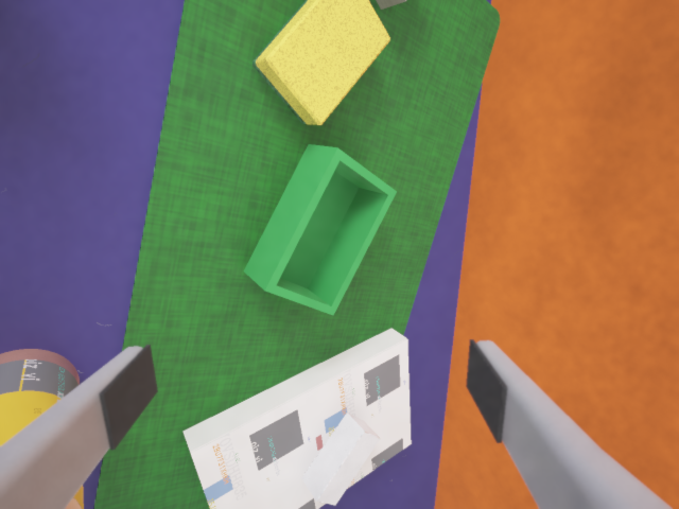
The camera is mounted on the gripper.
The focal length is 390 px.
Could you estimate how far the sponge at (321, 55) is from the camera? [centimetres] Roughly is fine. Number only.
29
Could you estimate how far the book is from the camera? [centimetres] Roughly is fine. Number only.
39
Could you estimate how far the tray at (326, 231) is from the camera? [centimetres] Roughly is fine. Number only.
37
Could you estimate how far point (118, 325) is from the camera? [centimetres] Roughly is fine. Number only.
29
Could you estimate how far point (198, 134) is from the camera? [centimetres] Roughly is fine. Number only.
28
Could you estimate how far point (249, 64) is from the camera? [centimetres] Roughly is fine. Number only.
29
Relative to the gripper's current aim, how far over and up or down is the book? [centimetres] Roughly is fine. Number only. Positive means left and up.
[3, -19]
teleop check: sideways distance from claw to point (118, 325)? [centimetres] Roughly is fine. Number only. Count left as positive.
16
